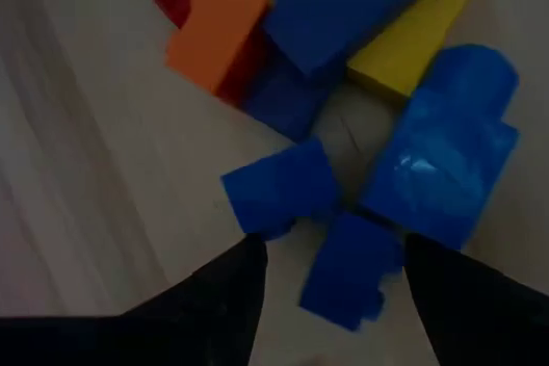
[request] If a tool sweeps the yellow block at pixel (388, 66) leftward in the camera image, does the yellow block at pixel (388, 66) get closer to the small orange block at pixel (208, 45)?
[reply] Yes
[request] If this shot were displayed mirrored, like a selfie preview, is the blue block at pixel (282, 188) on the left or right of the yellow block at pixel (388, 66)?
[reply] Right
